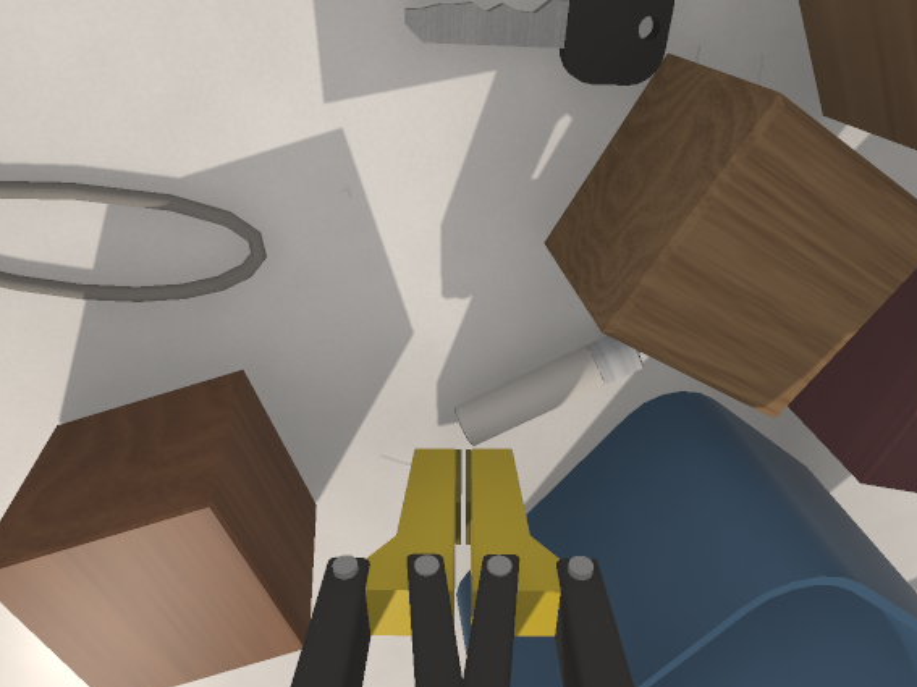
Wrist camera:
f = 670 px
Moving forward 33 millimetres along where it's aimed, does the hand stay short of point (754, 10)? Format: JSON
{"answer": false}

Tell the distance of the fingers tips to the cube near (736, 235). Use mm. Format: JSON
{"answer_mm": 83}

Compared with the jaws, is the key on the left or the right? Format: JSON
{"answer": "right"}

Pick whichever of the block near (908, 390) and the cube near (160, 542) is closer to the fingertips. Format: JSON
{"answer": "cube"}

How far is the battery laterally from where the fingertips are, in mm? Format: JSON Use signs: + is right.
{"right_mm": 19}

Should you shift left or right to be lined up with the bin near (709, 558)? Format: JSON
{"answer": "right"}

